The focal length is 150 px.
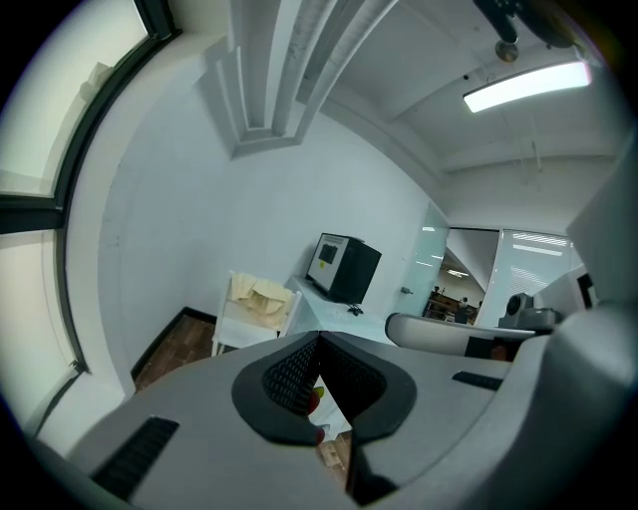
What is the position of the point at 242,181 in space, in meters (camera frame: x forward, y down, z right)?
(1.207, -0.679, -0.688)

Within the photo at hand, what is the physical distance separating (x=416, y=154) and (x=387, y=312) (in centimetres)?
254.1

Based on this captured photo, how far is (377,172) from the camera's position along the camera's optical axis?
1.63m

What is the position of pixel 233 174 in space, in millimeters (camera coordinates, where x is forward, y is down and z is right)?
(1169, -743, -770)

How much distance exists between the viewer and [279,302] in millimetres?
622

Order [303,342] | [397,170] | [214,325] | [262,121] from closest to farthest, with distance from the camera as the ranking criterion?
[303,342]
[262,121]
[214,325]
[397,170]

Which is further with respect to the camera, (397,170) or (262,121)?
(397,170)

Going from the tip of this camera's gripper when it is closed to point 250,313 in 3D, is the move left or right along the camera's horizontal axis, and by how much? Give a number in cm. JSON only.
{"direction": "left", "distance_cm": 31.7}

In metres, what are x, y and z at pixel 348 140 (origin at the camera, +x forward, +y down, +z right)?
(1.466, -1.327, 0.345)

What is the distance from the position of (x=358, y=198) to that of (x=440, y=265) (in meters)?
1.98

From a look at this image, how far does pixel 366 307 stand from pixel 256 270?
54.50 inches

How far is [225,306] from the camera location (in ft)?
2.05

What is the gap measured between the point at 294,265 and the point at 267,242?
0.34 meters

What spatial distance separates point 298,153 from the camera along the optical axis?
52.09 inches

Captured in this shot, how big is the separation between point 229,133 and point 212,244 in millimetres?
948

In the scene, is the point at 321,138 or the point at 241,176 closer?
the point at 241,176

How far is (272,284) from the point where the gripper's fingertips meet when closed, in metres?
0.60

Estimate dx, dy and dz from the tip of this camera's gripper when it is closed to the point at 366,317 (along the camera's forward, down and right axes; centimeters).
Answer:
(88.1, 37.9, 33.0)

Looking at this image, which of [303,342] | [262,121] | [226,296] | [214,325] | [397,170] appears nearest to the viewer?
[303,342]

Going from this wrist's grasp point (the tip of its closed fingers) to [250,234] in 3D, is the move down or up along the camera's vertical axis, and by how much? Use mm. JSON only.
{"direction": "up", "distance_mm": 250}

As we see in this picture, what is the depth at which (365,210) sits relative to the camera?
5.366ft

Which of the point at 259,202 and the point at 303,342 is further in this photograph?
the point at 259,202

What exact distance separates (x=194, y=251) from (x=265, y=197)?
81.4cm

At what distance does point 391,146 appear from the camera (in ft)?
5.84

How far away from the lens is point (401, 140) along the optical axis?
71.45 inches

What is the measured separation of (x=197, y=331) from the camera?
107.6 centimetres

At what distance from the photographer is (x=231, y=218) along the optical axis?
1.22 meters
